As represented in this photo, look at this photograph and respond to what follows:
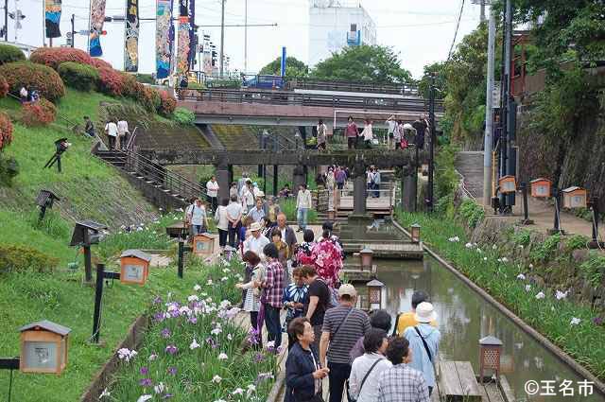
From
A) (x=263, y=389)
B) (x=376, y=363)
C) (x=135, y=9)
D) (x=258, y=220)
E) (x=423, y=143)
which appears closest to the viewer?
(x=376, y=363)

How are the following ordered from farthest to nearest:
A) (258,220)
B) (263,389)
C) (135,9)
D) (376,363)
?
(135,9) → (258,220) → (263,389) → (376,363)

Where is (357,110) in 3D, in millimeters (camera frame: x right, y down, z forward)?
(3141, -5155, 51531)

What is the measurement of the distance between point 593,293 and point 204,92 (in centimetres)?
3728

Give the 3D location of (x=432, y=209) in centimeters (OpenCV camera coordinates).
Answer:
(491, 32, 3428)

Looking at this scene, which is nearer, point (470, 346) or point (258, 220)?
point (470, 346)

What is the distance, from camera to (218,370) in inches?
415

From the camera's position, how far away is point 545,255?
18.0m

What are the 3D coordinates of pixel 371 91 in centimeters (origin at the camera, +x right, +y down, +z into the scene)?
(463, -740, 6125)

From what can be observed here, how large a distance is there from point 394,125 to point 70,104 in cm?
1329

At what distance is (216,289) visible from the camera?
1540 centimetres

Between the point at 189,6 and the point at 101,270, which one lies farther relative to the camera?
the point at 189,6

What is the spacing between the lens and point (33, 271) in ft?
44.9

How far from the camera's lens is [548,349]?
1341 cm

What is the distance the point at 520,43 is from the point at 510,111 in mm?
6977

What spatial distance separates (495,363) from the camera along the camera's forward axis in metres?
10.8

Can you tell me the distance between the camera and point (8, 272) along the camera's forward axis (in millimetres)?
13148

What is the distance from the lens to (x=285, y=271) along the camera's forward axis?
43.4 feet

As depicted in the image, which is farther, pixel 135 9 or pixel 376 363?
pixel 135 9

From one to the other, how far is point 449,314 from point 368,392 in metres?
9.21

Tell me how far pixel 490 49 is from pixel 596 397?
1640 centimetres

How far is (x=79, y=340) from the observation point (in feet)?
37.7

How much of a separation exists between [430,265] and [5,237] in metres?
10.7
